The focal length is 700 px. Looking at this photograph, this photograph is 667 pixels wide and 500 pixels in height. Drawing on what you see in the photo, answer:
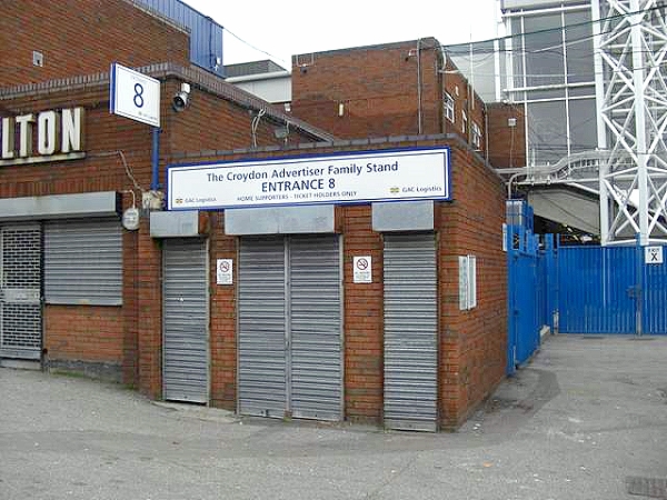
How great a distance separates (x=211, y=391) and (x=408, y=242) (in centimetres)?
334

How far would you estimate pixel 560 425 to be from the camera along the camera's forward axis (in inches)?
348

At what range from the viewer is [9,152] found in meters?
10.9

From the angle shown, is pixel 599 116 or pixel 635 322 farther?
pixel 599 116

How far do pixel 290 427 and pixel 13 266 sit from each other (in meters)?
5.65

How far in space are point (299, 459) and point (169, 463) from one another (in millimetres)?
1273

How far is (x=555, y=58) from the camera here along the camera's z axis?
1342 inches

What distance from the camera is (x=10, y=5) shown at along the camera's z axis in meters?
12.7

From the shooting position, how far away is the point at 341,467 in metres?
6.75

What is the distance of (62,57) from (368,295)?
9266 mm

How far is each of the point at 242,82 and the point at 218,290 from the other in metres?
29.8

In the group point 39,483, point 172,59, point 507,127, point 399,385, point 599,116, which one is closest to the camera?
point 39,483

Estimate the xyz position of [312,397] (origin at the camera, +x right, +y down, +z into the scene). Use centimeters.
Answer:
(-26, 184, 874)

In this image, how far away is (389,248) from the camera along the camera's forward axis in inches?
331

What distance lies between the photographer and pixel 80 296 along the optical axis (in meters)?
10.6

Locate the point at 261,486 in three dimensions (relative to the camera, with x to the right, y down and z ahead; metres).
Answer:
(-0.63, 2.07, 6.11)

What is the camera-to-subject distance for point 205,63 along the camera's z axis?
25.0 m

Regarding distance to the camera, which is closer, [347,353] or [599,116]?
[347,353]

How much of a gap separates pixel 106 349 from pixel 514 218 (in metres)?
8.04

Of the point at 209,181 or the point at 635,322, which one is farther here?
the point at 635,322

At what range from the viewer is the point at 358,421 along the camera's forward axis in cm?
850

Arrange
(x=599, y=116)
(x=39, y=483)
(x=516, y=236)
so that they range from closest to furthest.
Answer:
(x=39, y=483) < (x=516, y=236) < (x=599, y=116)

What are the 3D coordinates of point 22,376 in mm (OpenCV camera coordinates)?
(-4645, 1886, 10438)
